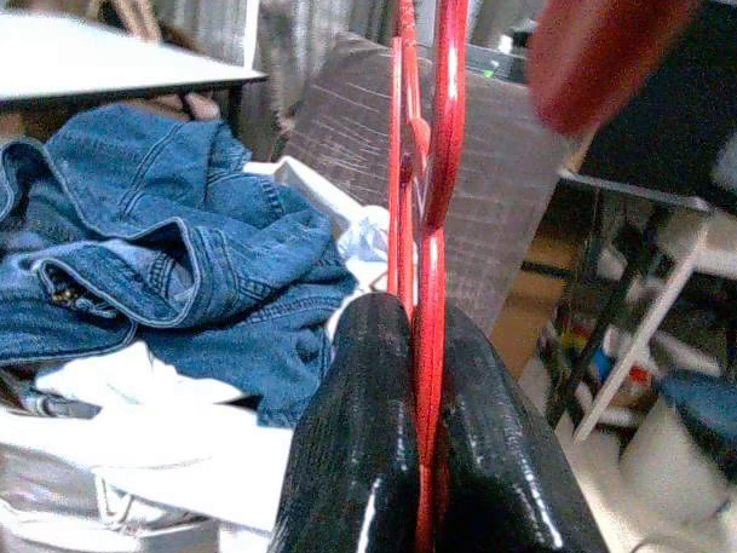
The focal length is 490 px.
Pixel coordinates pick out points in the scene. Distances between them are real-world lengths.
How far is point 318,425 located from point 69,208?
0.328 m

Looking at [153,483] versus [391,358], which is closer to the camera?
[391,358]

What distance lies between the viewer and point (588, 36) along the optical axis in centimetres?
6.6

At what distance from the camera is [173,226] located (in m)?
0.274

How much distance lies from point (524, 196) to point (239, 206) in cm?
30.2

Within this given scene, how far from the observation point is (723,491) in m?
1.068

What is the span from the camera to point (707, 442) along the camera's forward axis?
1013mm

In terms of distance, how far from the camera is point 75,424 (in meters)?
0.233

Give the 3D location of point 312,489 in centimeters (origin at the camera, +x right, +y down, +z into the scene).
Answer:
(-0.6, 2.4, 5.6)

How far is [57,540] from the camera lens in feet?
0.980

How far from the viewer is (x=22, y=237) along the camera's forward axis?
29.6cm

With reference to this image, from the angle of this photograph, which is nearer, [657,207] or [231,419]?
[231,419]

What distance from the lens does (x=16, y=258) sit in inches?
10.19

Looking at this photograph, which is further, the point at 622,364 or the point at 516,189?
the point at 622,364

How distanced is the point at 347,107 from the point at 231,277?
0.437m

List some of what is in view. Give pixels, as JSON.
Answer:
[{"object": "red wire", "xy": [426, 195]}]

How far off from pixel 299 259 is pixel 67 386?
6.29 inches

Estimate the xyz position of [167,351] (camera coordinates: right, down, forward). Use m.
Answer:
(-0.102, 0.038, 0.249)
